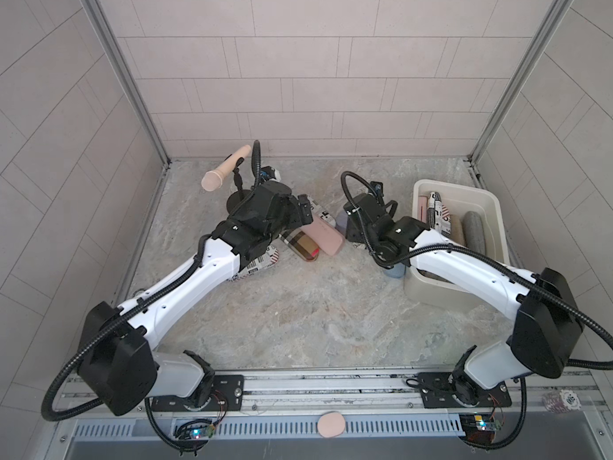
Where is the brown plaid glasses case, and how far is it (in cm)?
(296, 238), 96.4 cm
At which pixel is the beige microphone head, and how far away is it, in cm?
(212, 179), 82.4 cm
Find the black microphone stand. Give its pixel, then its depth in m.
(238, 179), 0.986 m
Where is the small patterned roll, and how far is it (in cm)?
(564, 401), 67.4 cm
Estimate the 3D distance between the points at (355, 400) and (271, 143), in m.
0.832
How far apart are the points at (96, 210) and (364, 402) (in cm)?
81.8
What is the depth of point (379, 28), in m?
0.896
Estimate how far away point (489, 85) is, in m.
1.035
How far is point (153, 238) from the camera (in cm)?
100.0
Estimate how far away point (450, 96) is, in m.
1.066
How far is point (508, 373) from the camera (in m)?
0.549
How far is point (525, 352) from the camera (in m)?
0.463
